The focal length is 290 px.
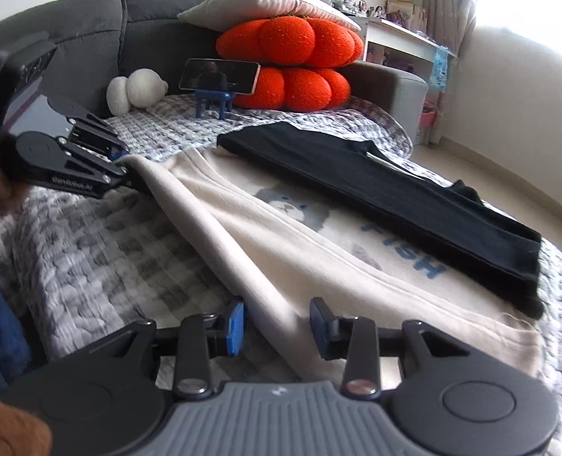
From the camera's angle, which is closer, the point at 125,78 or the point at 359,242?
the point at 359,242

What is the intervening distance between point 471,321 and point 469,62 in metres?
2.24

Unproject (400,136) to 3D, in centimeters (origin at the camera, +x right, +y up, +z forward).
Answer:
(30.8, 23.8, 67.7)

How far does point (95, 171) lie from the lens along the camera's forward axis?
0.19 metres

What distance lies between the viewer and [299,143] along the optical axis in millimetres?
370

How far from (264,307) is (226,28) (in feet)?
2.65

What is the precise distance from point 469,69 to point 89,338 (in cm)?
239.0

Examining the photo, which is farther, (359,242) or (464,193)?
(464,193)

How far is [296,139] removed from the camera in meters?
0.38

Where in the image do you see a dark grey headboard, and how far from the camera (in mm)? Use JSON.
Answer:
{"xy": [80, 34], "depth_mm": 535}

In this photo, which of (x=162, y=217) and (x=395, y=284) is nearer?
(x=395, y=284)

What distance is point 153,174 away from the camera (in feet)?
0.70

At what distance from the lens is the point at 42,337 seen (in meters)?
0.15

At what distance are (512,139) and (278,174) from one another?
2.09 m

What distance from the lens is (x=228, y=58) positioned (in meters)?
0.61

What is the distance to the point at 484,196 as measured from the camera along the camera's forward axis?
1360 millimetres

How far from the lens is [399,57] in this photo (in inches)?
62.94

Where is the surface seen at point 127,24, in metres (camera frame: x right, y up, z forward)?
(-0.474, 0.640, 0.636)
